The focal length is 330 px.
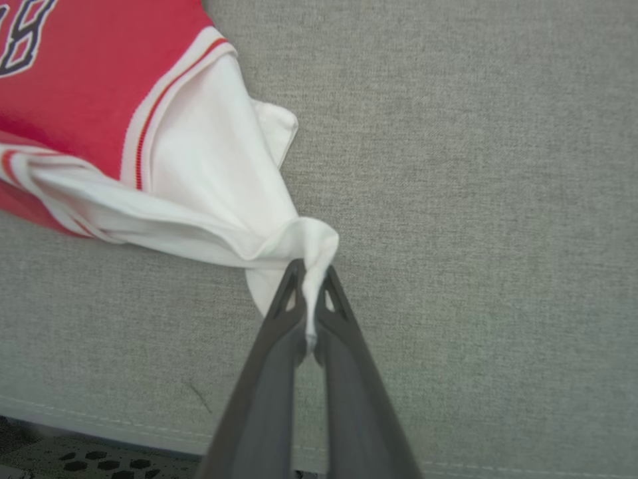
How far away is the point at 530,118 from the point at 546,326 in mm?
95

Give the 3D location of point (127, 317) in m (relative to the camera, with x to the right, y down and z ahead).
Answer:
(-0.089, 0.036, 0.145)

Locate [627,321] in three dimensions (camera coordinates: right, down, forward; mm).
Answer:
(136, 36, 147)

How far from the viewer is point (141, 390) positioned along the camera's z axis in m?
0.144

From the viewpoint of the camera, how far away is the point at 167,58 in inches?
5.44

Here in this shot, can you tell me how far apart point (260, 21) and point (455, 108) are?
10.7 cm

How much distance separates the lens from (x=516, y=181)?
152mm

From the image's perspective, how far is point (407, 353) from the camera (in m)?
0.144

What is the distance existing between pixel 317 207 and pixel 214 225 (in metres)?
0.049

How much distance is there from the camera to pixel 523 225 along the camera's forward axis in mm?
150

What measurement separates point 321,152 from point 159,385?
0.131m

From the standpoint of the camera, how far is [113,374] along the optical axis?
0.145 m

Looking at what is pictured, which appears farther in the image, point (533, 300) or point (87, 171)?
point (533, 300)

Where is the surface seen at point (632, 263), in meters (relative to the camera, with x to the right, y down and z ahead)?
(0.140, 0.011, 0.150)

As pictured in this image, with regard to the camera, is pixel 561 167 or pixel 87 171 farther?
pixel 561 167

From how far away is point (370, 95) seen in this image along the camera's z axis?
0.513 feet

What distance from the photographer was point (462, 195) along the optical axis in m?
0.151

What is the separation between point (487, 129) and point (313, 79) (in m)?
0.085

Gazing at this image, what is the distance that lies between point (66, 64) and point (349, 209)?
0.493 feet

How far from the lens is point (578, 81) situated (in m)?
0.160

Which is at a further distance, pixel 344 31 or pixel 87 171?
pixel 344 31
